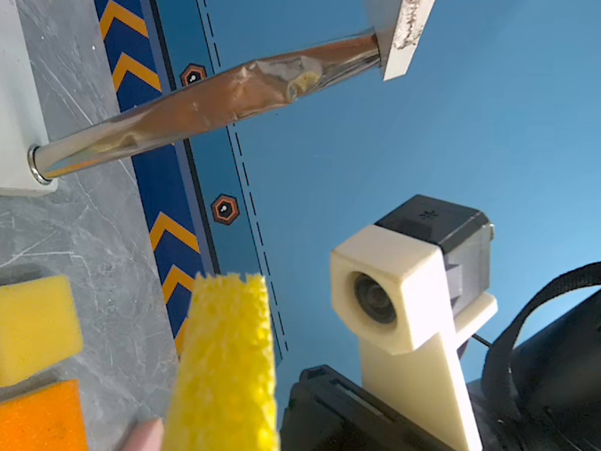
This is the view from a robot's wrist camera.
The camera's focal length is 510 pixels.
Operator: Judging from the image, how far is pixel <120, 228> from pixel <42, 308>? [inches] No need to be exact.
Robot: approx. 10 inches
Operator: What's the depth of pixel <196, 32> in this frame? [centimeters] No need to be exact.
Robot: approx. 79 centimeters
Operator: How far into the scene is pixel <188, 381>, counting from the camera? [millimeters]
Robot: approx. 79 millimeters
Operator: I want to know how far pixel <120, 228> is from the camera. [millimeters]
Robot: approx. 644 millimeters
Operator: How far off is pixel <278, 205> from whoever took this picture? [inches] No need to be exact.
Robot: approx. 31 inches
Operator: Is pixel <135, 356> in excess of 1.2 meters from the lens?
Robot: no
